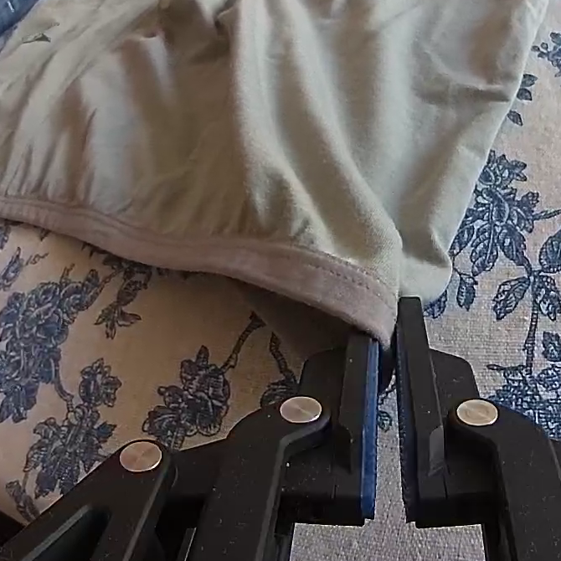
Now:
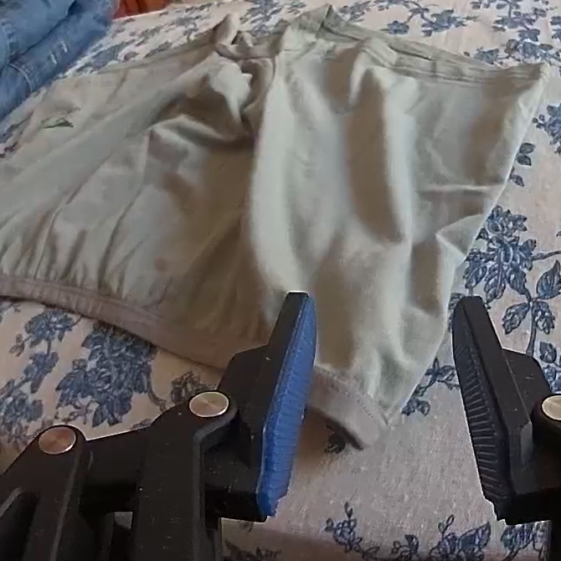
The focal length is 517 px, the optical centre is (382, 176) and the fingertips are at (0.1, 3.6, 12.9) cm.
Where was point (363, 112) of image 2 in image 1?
[351, 21]
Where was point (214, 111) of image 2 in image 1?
[188, 20]
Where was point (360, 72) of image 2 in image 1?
out of view
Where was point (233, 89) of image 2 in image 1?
out of view
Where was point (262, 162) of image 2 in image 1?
[240, 65]
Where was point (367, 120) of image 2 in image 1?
[356, 29]
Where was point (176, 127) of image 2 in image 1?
[150, 38]
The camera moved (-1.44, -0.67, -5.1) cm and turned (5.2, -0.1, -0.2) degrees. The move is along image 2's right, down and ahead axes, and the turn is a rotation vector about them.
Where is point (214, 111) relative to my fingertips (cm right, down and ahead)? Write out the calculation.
Match in image 1: (188, 20)
Lens distortion: too large to triangulate
Depth by eye ~ 31.4 cm
Right of the camera ~ -10.6 cm
Down from the camera ~ -4.1 cm
Offset = (right, down, depth) - fingertips = (-10.6, -4.1, 31.4) - (0.1, 3.6, 12.9) = (-10.7, -7.7, 18.5) cm
Between the fingers? no
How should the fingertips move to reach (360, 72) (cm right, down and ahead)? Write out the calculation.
Match in image 1: out of view, so can't triangulate
Depth by eye ~ 34.4 cm
Right of the camera = (x - centre x) * depth / focal length = (360 - 382) * 34.4 / 517 = -1.5 cm
Down from the camera = (y - centre y) * depth / focal length = (72 - 176) * 34.4 / 517 = -6.9 cm
Offset = (right, down, depth) - fingertips = (-1.5, -6.9, 34.4) - (0.1, 3.6, 12.9) = (-1.6, -10.5, 21.5) cm
Between the fingers? no
